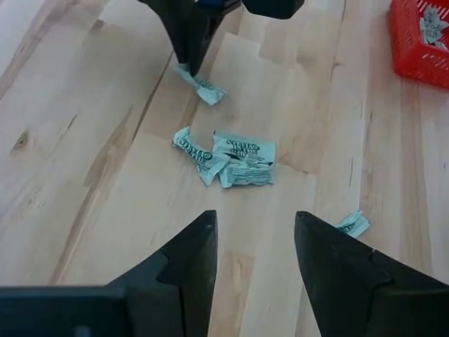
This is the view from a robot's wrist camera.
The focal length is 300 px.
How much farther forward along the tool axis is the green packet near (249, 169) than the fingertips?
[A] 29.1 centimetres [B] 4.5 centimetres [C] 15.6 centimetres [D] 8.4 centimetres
[C] 15.6 centimetres
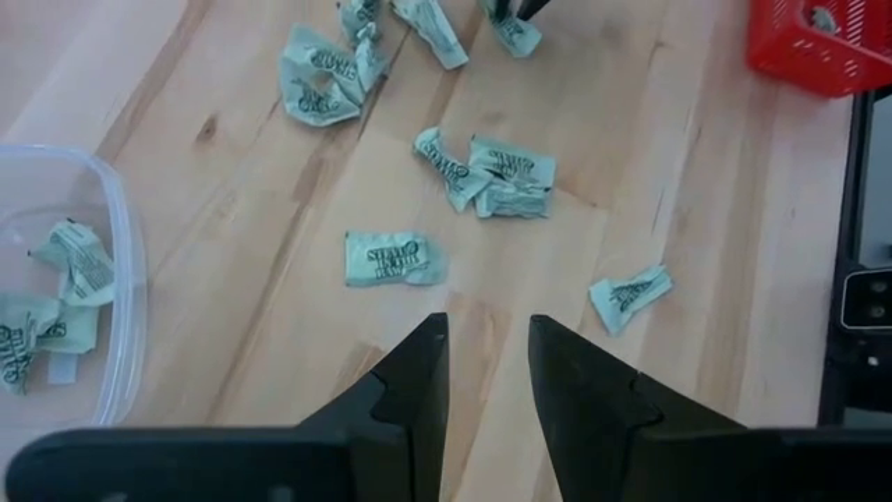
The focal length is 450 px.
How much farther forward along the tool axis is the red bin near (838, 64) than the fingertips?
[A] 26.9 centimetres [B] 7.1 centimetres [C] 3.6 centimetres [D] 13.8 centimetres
[A] 26.9 centimetres
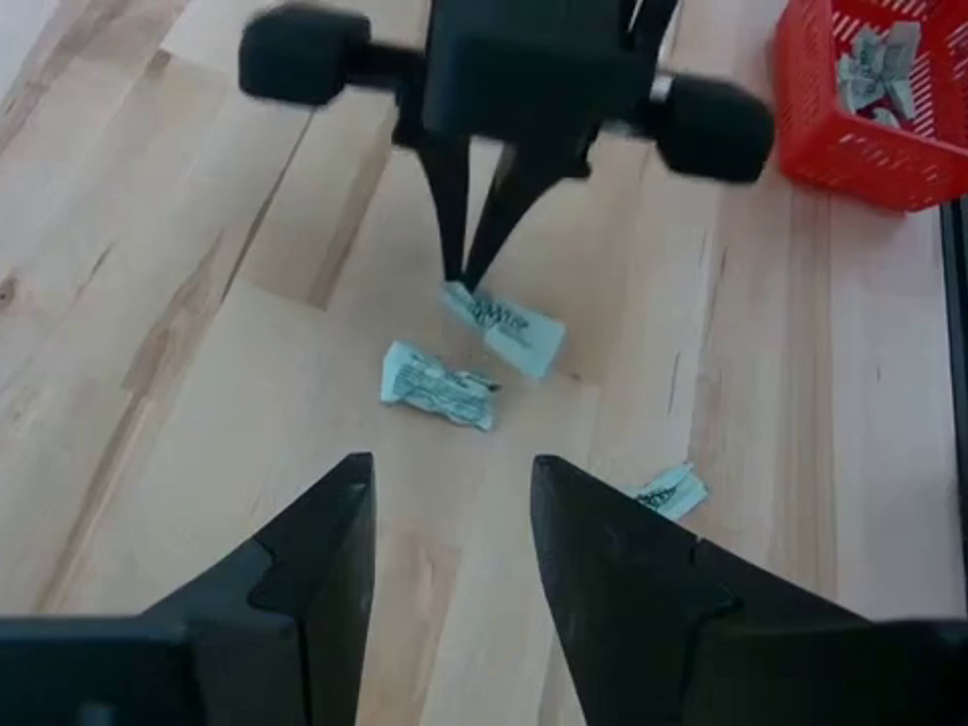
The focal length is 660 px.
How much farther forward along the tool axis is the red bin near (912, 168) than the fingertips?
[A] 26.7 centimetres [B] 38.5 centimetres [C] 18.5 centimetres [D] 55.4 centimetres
[A] 26.7 centimetres
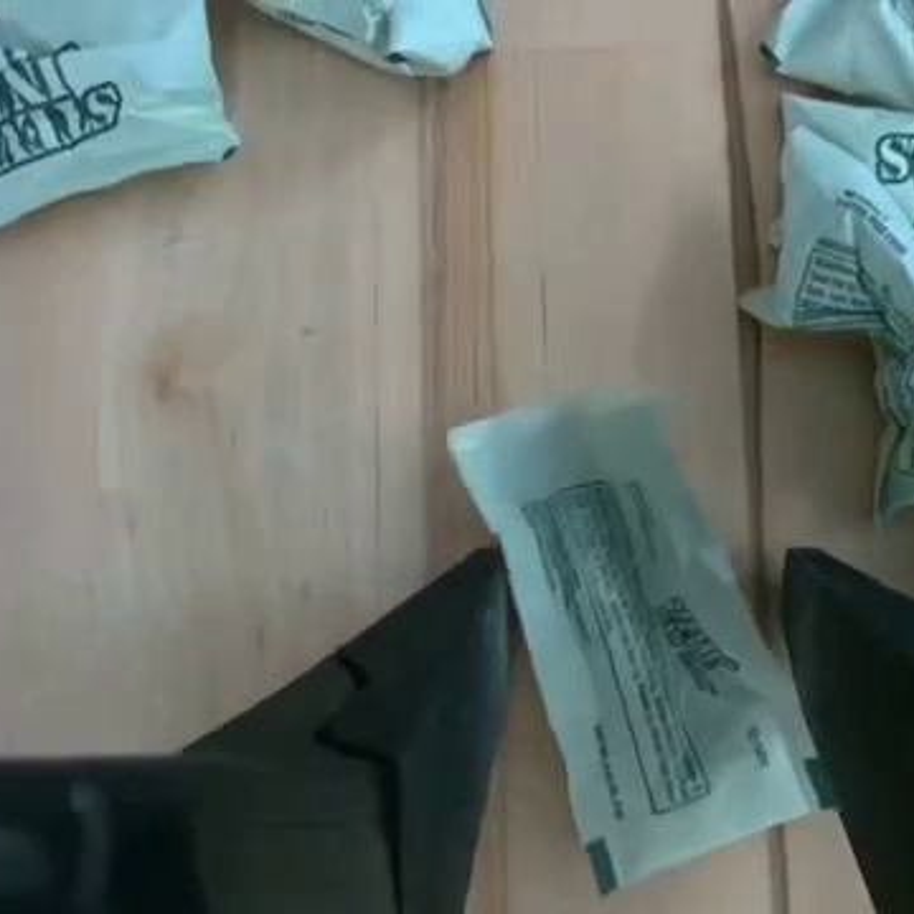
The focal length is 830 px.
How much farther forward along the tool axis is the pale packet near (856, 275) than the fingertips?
0.5 centimetres
